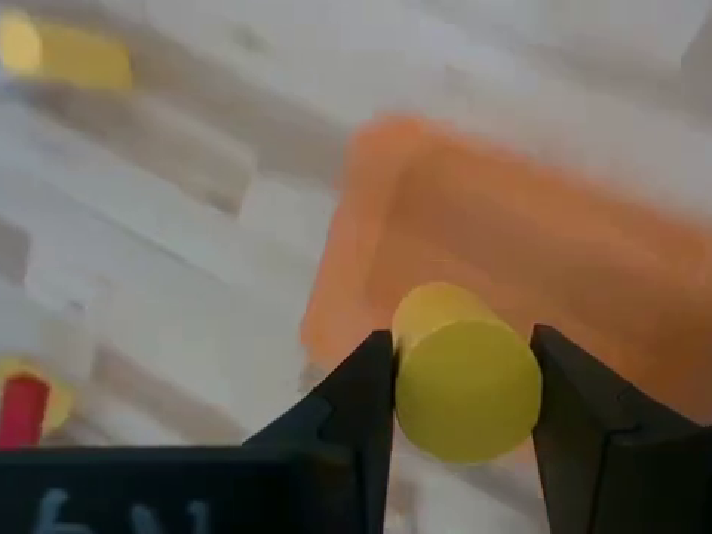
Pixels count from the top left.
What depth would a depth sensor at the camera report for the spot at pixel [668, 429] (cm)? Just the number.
5.9
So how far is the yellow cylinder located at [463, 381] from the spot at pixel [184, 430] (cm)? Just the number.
32.2
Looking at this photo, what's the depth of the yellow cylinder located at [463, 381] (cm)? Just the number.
8.9
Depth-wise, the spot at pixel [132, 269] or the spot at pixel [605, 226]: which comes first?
spot at pixel [605, 226]
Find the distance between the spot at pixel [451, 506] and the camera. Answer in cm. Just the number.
31.2
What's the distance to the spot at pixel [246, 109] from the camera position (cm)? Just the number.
28.9
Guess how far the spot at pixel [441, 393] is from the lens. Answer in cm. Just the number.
8.9
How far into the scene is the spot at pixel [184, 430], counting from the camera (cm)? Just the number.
36.0
